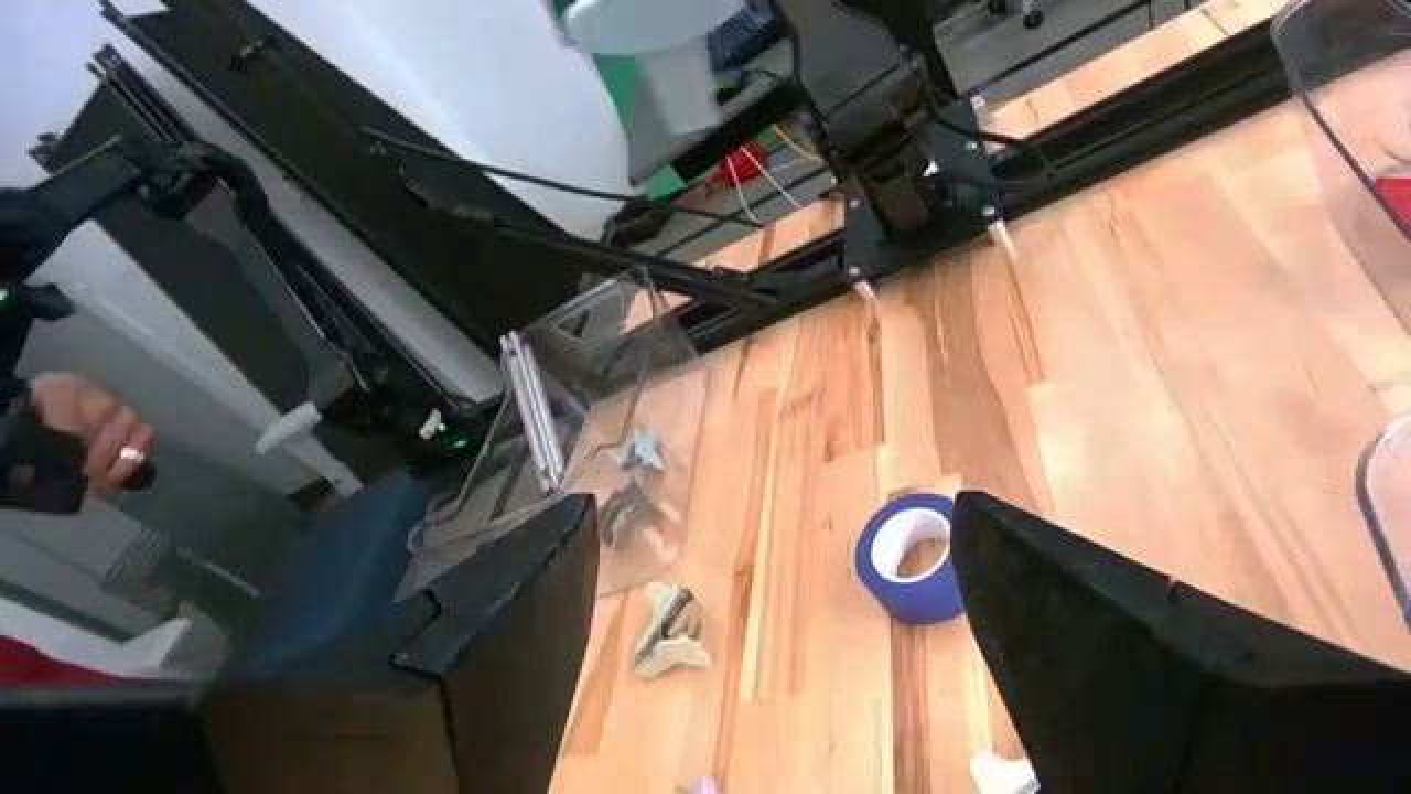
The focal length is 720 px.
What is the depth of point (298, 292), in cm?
72.5
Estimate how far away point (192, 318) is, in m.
2.72
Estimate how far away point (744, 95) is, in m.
0.93
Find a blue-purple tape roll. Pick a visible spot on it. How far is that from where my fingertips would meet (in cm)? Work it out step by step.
Where the fingertips would meet: pixel (791, 519), depth ~ 10.9 cm
Blue-purple tape roll: pixel (918, 596), depth ~ 33.6 cm
Forward = object depth - fingertip depth = 33.6 - 10.9 = 22.7 cm
Right of the fingertips ~ 8.2 cm
Down from the fingertips ~ 7.5 cm
Distance = sqrt(forward**2 + right**2 + down**2) = sqrt(22.7**2 + 8.2**2 + 7.5**2) = 25.3 cm
